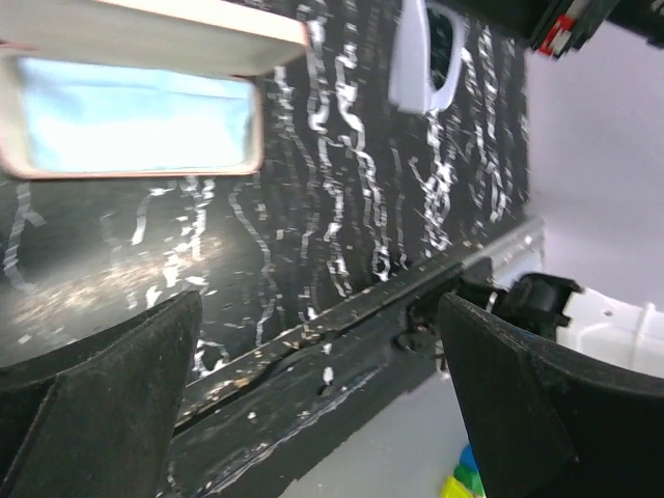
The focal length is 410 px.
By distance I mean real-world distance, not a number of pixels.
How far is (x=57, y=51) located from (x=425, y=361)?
0.49 m

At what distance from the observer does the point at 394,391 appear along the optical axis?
492 mm

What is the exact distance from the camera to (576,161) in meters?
0.63

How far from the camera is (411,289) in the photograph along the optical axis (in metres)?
0.49

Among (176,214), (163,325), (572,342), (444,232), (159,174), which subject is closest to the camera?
(163,325)

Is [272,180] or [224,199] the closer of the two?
[224,199]

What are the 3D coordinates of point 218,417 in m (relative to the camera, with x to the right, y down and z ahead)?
(-0.089, 0.139, 0.339)

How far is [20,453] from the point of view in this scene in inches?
2.40

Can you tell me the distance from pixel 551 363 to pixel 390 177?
37.5 centimetres

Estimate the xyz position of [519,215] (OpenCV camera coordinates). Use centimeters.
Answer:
(32.1, -6.1, 66.5)

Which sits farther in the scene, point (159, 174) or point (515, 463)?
point (159, 174)

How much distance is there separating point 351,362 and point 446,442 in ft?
0.88

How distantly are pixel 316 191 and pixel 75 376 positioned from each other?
0.31 metres

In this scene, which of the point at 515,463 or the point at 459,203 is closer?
the point at 515,463

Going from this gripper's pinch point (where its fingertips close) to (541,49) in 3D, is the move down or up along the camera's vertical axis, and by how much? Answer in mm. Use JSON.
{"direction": "up", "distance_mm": 126}

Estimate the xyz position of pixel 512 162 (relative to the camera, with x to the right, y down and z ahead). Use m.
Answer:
(0.290, -0.139, 0.625)

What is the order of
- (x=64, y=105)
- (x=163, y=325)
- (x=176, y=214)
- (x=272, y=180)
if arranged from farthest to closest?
(x=272, y=180) → (x=176, y=214) → (x=64, y=105) → (x=163, y=325)

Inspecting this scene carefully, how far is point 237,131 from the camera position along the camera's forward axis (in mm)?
300

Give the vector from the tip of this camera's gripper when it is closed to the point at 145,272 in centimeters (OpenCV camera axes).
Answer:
(-12.3, -0.4, 13.3)

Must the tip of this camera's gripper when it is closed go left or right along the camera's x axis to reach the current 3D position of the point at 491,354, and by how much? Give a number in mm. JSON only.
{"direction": "right", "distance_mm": 45}

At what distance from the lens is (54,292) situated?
0.811ft

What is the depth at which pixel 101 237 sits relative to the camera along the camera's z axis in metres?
0.26

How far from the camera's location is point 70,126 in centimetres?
23.5

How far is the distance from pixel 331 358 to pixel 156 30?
321mm

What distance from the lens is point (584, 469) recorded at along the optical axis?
6.9cm

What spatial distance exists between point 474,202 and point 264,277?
0.35 m

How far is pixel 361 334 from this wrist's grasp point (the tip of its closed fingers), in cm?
30.7
